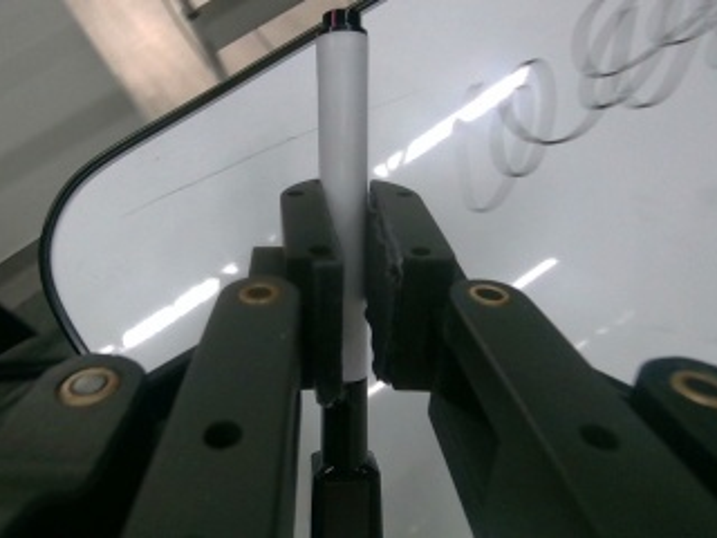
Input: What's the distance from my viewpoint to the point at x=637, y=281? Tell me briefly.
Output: Roughly 15.5 centimetres.
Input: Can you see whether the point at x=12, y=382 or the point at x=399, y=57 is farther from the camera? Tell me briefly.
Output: I think the point at x=12, y=382.
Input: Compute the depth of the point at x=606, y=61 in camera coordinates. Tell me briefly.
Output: Maybe 15.7 centimetres.
